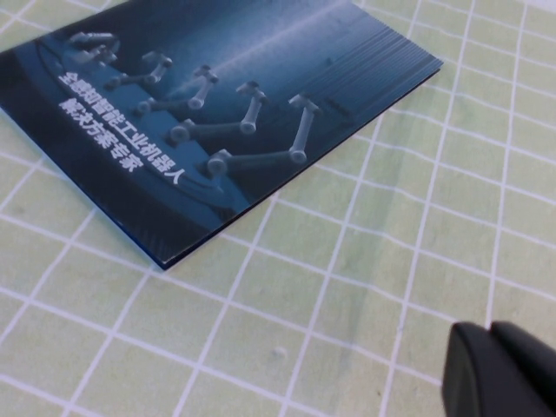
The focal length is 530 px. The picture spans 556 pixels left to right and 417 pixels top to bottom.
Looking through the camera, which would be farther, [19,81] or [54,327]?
[19,81]

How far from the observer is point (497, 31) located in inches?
18.67

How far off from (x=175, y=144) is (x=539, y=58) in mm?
327

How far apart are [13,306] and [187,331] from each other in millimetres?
91

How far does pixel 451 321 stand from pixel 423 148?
13.5 cm

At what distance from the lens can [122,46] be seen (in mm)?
393

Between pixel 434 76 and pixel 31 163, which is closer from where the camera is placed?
pixel 31 163

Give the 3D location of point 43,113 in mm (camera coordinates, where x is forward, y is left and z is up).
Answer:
(348, 152, 70)

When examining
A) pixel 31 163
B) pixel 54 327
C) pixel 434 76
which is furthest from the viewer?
pixel 434 76

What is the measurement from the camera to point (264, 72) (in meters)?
0.401

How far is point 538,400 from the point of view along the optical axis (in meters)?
0.084

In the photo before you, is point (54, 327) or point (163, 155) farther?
point (163, 155)

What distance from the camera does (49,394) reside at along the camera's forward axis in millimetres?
254

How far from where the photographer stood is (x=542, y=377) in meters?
0.091

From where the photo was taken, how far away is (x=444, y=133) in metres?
0.392

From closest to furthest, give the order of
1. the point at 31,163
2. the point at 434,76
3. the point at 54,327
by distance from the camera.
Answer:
the point at 54,327
the point at 31,163
the point at 434,76

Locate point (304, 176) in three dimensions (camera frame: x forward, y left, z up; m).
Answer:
(0.351, -0.019, 0.029)

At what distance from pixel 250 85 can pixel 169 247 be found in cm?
15.0

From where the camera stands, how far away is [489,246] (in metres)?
0.338

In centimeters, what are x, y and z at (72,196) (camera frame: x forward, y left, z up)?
(31.8, 12.2, 1.4)

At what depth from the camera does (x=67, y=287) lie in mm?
286

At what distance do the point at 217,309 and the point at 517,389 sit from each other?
215mm

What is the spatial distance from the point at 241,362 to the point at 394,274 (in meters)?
0.107
